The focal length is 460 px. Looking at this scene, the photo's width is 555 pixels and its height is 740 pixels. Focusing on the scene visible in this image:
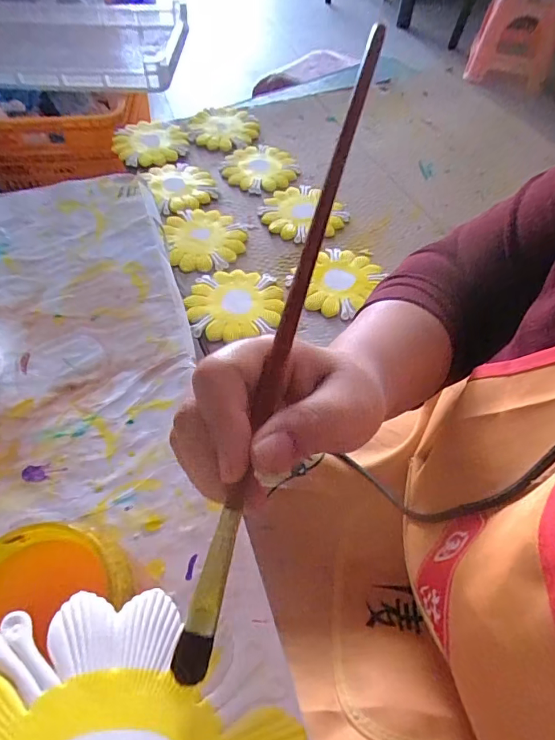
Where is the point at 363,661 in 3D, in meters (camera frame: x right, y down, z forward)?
(0.069, 0.232, 0.365)

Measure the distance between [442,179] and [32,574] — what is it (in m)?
0.821

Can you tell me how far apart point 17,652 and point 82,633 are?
2.1cm

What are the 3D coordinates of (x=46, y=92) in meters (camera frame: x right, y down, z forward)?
(-0.530, -0.636, 1.051)

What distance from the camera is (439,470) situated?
297mm

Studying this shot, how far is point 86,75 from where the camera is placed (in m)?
0.955

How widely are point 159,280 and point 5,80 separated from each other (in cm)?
92.6

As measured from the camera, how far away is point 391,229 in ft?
2.290

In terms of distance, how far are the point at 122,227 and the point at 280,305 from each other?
206mm

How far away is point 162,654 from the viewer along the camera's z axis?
0.168 m

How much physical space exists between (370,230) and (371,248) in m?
0.046

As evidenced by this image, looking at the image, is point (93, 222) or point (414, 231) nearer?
point (93, 222)

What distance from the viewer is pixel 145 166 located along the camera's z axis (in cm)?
77.1

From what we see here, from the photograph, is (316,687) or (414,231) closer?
(316,687)

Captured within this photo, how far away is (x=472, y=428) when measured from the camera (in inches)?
10.45

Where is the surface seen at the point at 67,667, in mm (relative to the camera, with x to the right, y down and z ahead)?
(-72, 102, 158)

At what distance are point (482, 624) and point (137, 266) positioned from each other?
0.392 m

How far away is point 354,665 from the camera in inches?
14.28

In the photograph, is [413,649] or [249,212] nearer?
[413,649]

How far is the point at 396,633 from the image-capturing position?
0.385 meters

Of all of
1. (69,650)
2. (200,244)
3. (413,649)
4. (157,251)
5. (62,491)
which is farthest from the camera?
(200,244)

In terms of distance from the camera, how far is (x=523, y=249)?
0.301 m

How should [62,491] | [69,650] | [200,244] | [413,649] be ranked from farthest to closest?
[200,244]
[413,649]
[62,491]
[69,650]
